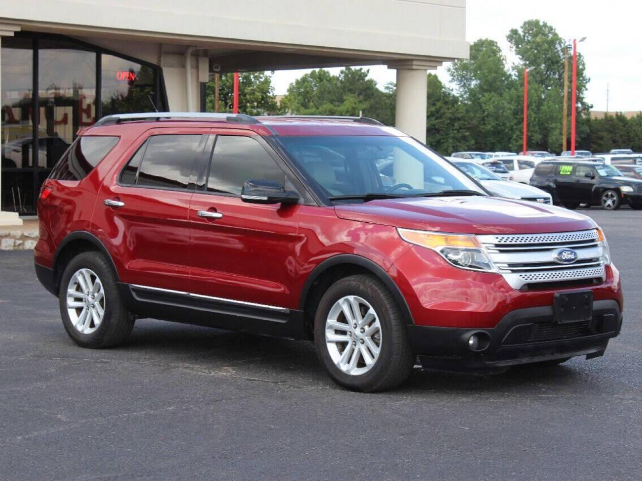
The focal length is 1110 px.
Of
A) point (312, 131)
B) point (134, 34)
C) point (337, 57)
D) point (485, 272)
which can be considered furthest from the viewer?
point (337, 57)

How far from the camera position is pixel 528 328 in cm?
678

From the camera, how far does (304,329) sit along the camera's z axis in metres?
7.46

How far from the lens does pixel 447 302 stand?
6683 millimetres

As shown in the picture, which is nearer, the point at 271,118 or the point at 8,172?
the point at 271,118

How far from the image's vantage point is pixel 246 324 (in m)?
7.73

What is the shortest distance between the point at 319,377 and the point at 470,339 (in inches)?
54.9

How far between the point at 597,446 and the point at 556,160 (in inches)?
1267

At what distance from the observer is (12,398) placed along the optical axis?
6.92 meters

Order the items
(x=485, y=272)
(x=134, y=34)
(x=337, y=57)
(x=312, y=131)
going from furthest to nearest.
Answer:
(x=337, y=57) > (x=134, y=34) > (x=312, y=131) > (x=485, y=272)

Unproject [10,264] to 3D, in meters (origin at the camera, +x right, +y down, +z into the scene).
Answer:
(-4.23, 0.33, 15.09)

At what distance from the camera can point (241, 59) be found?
962 inches

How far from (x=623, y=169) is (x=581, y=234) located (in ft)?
109

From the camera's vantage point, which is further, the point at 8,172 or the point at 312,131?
the point at 8,172

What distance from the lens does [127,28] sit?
17907mm

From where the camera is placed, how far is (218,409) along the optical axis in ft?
21.7

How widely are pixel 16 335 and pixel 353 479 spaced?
5.00 metres

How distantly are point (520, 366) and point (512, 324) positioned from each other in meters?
1.39

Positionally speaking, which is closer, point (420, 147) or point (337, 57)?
point (420, 147)

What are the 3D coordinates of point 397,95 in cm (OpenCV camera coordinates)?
(154, -294, 2241)

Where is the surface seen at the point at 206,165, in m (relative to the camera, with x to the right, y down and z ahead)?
(-0.85, -0.55, 8.17)

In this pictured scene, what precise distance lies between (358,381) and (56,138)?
49.5ft

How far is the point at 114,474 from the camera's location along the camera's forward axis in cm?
526
